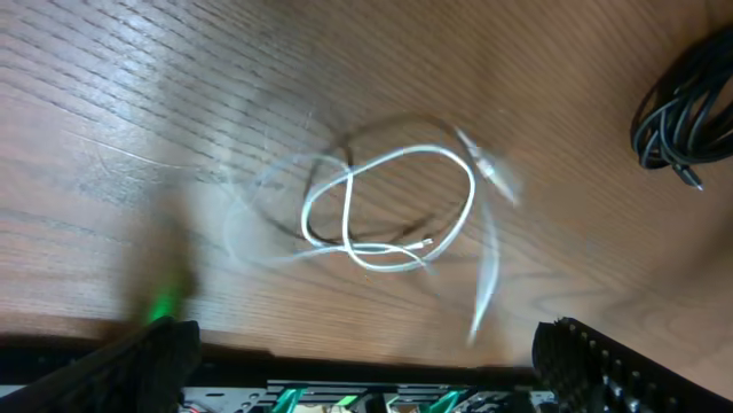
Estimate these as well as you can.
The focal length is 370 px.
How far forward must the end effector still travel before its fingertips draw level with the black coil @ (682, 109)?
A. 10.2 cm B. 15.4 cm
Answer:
B
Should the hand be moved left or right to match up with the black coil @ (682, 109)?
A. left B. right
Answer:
B
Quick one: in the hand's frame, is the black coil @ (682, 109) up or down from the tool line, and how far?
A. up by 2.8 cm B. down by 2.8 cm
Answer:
A
